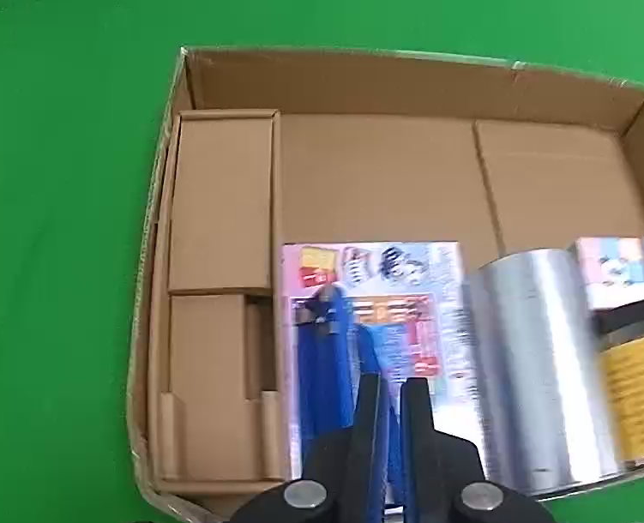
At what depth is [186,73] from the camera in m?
0.41

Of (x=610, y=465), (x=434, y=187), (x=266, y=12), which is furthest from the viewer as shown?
(x=266, y=12)

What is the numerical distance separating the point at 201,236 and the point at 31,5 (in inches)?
18.48

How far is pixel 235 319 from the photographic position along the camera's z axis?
1.041ft

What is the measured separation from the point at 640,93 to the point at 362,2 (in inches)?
12.82

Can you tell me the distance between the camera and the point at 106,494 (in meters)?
0.30

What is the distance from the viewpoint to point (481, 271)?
0.32 meters

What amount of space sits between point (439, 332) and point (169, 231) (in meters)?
0.18

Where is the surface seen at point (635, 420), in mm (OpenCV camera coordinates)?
(188, 99, 271)

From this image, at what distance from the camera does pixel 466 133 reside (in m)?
0.46

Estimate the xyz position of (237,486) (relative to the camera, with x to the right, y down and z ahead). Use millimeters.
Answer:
(-47, 118, 259)

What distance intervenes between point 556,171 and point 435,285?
0.645 feet

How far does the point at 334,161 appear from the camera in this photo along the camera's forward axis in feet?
1.42

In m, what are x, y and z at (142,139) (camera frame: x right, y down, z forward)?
(-0.159, -0.105, 0.440)

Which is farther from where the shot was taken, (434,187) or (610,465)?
(434,187)

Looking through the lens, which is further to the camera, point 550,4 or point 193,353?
point 550,4

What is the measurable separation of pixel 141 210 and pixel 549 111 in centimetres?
38.4

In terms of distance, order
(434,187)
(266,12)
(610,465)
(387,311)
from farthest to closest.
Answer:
(266,12) > (434,187) > (387,311) > (610,465)

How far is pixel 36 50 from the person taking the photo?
496 mm

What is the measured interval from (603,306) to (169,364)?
27.6 centimetres

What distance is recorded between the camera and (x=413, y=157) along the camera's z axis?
17.33 inches

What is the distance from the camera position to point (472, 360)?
31.6 cm

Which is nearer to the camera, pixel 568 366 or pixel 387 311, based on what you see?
pixel 568 366
